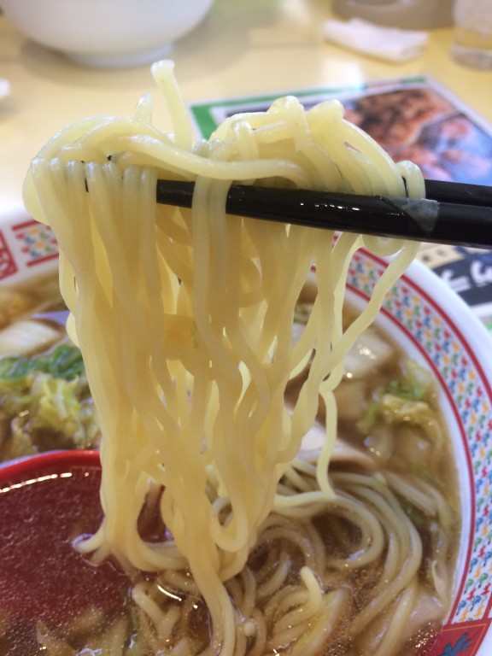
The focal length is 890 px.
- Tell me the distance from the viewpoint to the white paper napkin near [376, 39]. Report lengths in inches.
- Roughly 32.6 inches.
